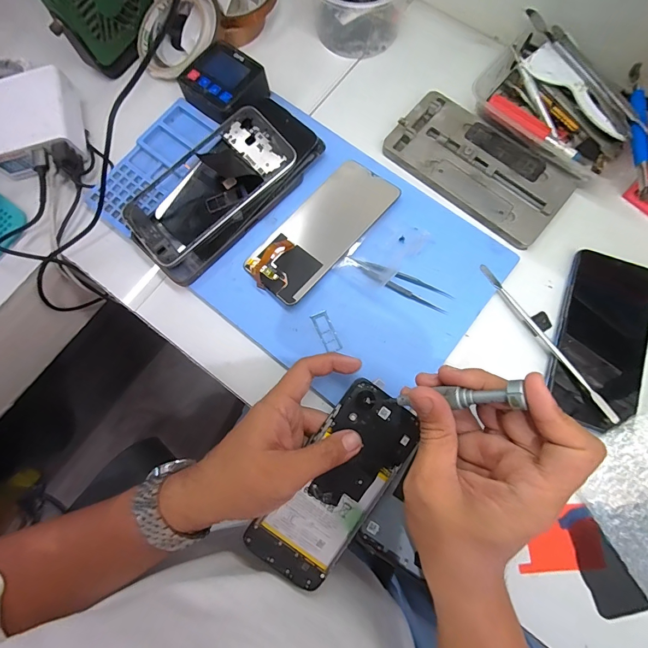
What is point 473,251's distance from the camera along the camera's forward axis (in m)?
0.356

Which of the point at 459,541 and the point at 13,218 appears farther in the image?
the point at 13,218

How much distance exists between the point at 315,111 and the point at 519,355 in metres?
0.328

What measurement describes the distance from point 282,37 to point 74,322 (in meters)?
0.419

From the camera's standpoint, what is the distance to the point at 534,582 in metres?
0.296

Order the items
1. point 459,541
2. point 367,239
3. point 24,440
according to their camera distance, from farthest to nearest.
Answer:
1. point 24,440
2. point 367,239
3. point 459,541

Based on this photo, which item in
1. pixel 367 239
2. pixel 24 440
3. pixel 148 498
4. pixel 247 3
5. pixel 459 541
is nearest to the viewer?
pixel 459 541

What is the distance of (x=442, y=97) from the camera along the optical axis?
1.283 feet

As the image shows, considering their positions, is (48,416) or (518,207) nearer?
(518,207)

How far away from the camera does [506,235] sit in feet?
1.179

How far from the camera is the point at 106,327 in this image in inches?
41.97

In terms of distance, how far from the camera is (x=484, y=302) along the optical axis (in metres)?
0.345

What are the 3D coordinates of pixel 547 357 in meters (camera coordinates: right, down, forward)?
(0.202, 0.030, 0.336)

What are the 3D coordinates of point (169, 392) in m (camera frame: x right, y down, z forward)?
(-0.485, 0.215, 1.163)

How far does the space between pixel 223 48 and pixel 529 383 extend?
421 mm

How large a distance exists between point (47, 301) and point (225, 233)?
0.704 ft

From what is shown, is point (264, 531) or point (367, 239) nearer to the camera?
point (264, 531)

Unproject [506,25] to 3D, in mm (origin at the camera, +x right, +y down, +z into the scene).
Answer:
(204, -334, 415)

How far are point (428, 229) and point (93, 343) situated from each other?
104.7 cm

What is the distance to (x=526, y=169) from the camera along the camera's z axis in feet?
1.213

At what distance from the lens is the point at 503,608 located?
0.230 meters

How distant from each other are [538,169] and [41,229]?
0.505 metres

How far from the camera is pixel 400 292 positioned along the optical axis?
34.2cm
